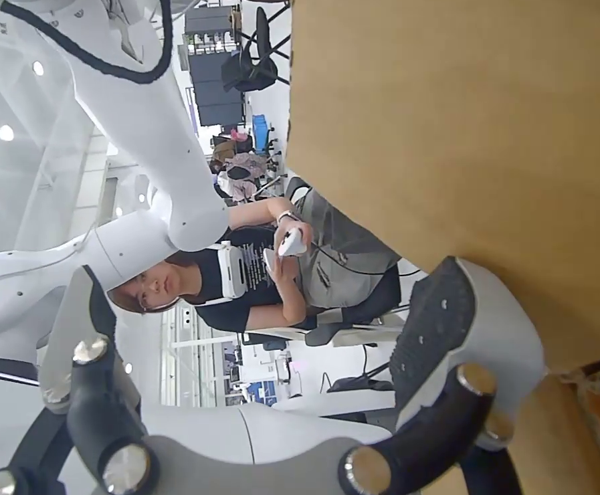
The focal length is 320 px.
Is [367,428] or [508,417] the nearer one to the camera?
[508,417]

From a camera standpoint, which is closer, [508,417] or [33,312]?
[508,417]

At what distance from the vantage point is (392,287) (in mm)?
934

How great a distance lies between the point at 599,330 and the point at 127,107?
1.126 ft

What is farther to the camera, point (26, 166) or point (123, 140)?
point (26, 166)

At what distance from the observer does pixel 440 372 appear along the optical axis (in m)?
0.077

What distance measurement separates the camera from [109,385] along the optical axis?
7.0 centimetres

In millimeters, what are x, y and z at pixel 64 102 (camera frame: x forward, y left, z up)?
(4632, 3784, 2342)

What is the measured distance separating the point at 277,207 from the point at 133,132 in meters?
0.629

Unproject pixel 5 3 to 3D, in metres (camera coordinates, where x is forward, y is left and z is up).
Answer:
(0.133, 0.146, 0.124)

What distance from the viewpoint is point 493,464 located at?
0.076 metres

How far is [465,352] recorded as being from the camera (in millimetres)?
76

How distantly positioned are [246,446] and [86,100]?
1.297 feet

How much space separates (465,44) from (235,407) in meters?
0.452

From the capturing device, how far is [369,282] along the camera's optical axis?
0.887m

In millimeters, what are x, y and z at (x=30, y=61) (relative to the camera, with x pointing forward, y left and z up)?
(4061, 3915, 2738)

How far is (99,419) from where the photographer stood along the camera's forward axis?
6.2cm

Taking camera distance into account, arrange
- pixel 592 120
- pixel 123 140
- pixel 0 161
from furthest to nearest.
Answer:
pixel 0 161 → pixel 123 140 → pixel 592 120

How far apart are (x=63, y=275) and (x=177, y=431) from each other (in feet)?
0.838

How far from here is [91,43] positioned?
0.679ft

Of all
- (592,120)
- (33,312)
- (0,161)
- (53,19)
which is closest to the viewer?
(592,120)

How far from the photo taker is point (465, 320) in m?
0.080

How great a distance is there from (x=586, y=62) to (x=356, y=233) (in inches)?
26.71
